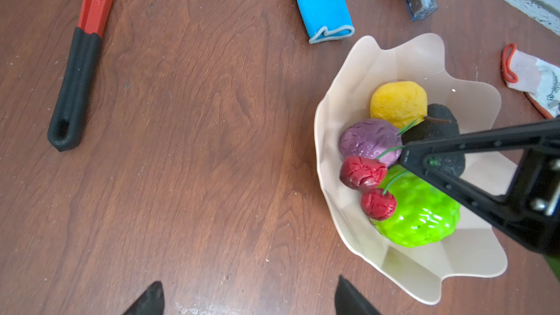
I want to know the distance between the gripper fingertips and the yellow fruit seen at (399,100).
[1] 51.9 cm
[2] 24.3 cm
2
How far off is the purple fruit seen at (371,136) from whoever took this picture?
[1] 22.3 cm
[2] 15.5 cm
1
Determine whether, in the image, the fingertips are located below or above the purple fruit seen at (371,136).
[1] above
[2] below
2
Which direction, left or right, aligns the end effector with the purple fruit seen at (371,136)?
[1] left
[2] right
2
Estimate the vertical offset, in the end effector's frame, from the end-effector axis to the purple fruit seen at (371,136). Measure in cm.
up by 0.9 cm
